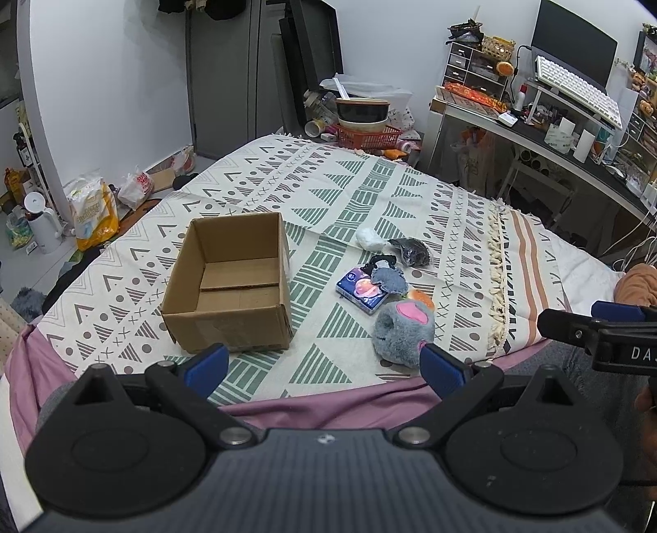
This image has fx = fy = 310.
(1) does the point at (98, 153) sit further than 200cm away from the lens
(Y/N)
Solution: N
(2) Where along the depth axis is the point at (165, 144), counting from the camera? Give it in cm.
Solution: 147.0
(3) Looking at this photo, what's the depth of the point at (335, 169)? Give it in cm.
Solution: 75.7
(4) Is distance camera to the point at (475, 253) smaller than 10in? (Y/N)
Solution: N
